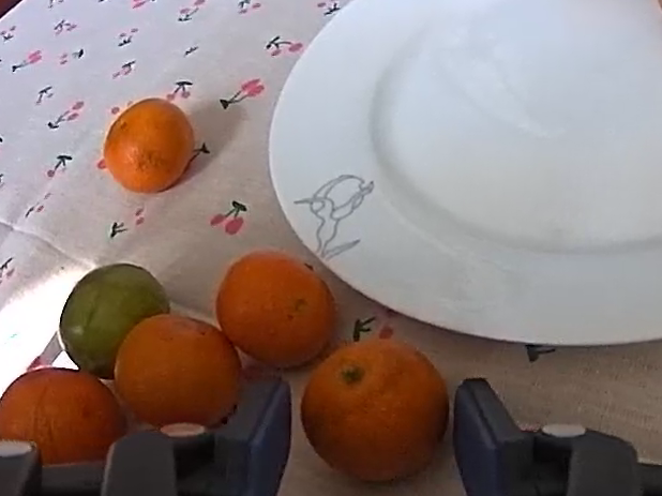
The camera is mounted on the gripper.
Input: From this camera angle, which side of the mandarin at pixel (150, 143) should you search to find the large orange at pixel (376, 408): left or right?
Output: right
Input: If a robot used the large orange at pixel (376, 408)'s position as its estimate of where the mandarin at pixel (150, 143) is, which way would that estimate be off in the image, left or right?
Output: right
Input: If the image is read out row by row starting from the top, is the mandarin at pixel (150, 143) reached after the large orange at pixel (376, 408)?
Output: no
